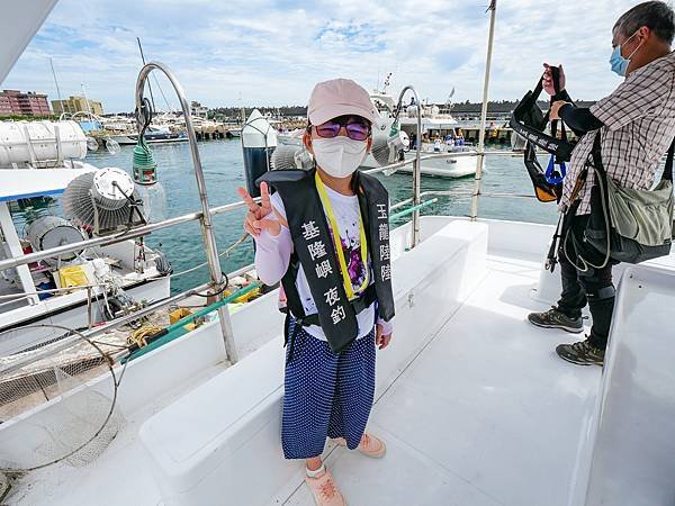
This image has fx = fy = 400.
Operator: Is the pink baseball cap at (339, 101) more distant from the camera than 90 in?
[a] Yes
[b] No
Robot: b
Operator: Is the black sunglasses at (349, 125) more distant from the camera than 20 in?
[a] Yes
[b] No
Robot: a
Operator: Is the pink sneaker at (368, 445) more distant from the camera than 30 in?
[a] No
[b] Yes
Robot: b
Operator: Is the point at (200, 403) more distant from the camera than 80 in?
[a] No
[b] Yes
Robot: a
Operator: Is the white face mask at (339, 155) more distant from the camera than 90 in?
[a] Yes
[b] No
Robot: b
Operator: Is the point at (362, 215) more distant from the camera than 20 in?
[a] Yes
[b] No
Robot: a
